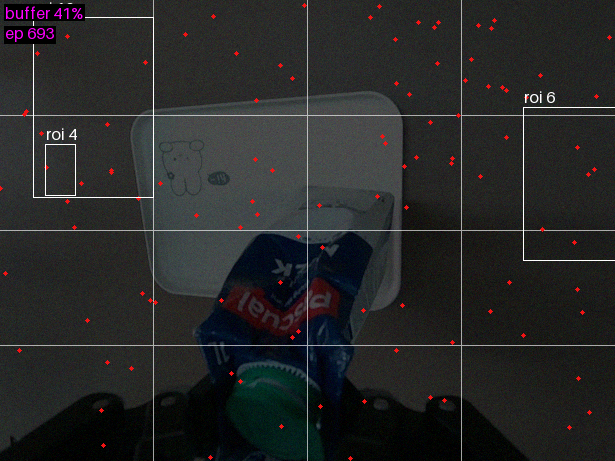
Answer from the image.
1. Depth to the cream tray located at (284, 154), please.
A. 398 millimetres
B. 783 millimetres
A.
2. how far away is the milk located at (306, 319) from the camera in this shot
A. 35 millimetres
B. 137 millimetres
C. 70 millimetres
B.
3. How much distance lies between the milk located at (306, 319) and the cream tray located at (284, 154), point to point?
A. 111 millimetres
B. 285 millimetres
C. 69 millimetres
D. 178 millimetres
B.
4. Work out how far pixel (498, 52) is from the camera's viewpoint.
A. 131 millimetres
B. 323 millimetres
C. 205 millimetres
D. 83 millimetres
B.
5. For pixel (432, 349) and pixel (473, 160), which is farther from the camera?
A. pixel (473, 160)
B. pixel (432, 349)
B.
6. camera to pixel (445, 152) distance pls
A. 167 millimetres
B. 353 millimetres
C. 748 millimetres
B.
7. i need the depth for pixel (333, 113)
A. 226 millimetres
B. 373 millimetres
B.
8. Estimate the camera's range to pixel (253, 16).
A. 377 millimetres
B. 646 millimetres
A.
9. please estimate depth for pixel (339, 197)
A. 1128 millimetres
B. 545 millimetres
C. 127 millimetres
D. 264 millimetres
D.
